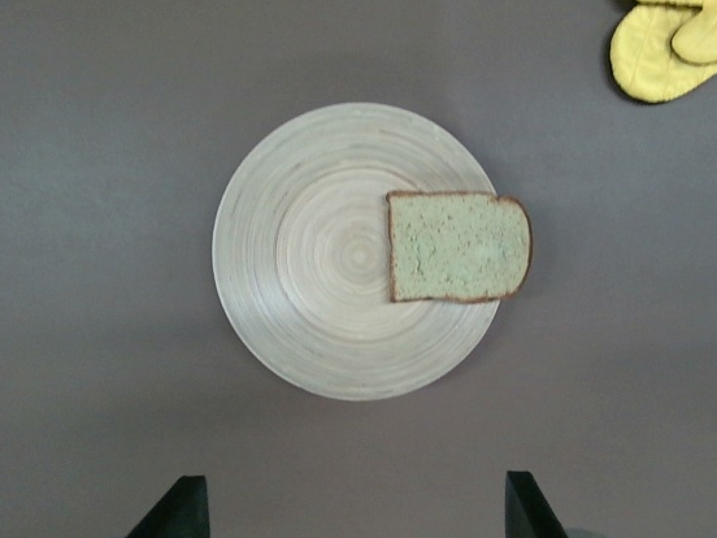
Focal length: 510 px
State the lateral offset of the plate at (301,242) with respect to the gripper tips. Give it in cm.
With respect to the gripper tips, the lateral displacement of the plate at (301,242) is 8.6 centimetres left.
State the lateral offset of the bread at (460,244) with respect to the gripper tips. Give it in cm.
With respect to the gripper tips, the lateral displacement of the bread at (460,244) is 7.8 centimetres right.
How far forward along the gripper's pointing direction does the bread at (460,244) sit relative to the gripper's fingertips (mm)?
The gripper's remaining advance to be level with the bread at (460,244) is 345 millimetres.
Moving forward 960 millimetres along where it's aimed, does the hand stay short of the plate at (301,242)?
nope
